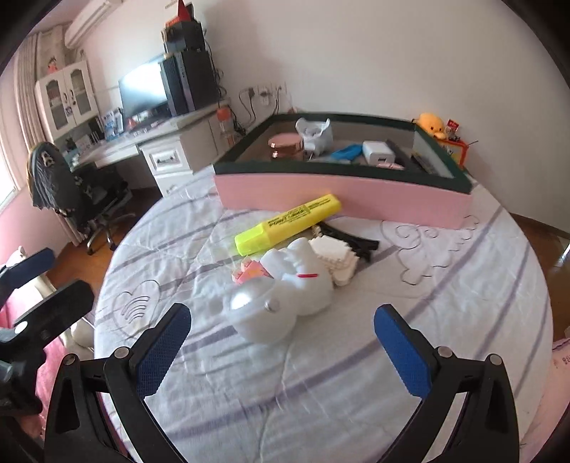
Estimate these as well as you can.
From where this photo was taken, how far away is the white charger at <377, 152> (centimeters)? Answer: Roughly 27.5 centimeters
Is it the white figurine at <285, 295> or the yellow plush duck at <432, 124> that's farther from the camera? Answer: The yellow plush duck
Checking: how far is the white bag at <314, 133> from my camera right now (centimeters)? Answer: Roughly 30.6 centimeters
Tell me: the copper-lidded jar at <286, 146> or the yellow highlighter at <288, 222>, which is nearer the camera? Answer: The yellow highlighter
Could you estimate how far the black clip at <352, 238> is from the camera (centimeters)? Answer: Roughly 18.7 centimeters
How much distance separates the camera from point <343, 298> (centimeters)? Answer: Roughly 15.7 centimeters
